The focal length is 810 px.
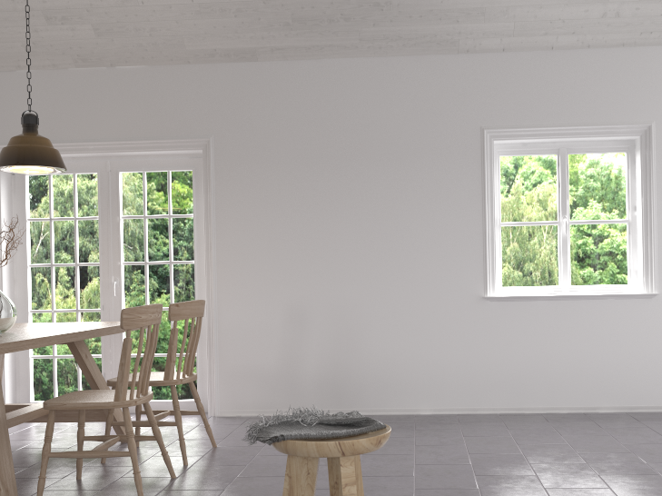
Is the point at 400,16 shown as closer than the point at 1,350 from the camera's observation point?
No

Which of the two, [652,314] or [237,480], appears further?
[652,314]

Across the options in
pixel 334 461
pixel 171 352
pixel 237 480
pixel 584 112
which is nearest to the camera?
pixel 334 461

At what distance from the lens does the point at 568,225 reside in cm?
599

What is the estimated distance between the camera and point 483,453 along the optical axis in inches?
176

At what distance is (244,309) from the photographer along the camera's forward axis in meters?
6.03

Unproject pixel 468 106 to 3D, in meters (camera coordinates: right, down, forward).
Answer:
(1.01, -1.03, 5.91)

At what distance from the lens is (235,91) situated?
6100 millimetres

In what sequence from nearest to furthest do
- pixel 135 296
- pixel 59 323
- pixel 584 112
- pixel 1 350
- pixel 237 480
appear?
pixel 1 350 < pixel 237 480 < pixel 59 323 < pixel 584 112 < pixel 135 296

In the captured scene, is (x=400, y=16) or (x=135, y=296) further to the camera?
(x=135, y=296)

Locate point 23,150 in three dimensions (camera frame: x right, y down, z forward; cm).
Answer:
(-181, -57, 486)

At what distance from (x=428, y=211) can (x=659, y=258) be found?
170 centimetres

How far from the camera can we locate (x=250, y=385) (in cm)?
600

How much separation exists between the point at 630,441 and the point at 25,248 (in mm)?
4661

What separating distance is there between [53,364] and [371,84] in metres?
3.29

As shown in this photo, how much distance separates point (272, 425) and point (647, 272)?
12.8ft

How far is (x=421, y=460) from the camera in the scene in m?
4.36

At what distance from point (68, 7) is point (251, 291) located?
2.36m

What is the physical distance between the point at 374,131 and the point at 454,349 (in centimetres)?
171

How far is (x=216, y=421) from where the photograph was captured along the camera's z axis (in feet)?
19.1

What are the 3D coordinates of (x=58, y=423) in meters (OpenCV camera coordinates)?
(-1.98, 1.28, 5.89)

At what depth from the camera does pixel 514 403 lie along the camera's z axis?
228 inches

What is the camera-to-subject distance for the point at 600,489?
12.0 feet
